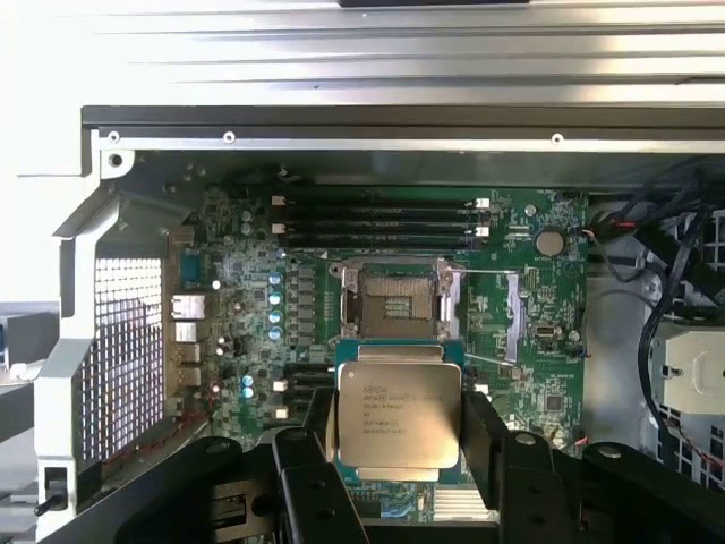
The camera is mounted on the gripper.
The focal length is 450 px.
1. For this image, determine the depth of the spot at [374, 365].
approx. 0.141 meters
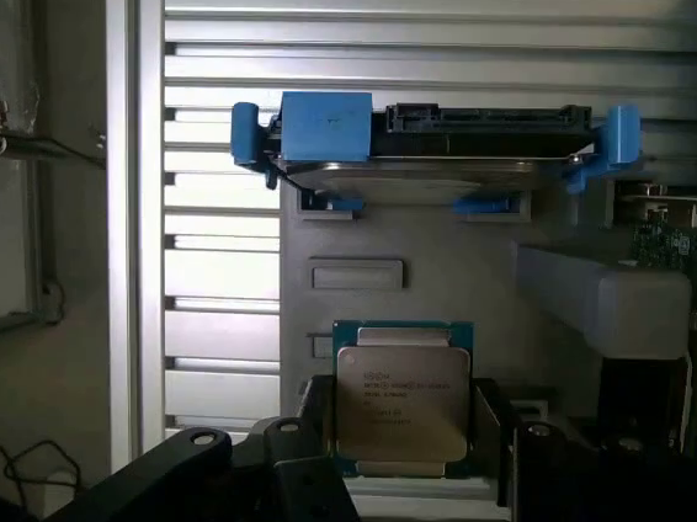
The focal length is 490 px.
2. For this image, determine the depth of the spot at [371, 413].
approx. 0.136 meters
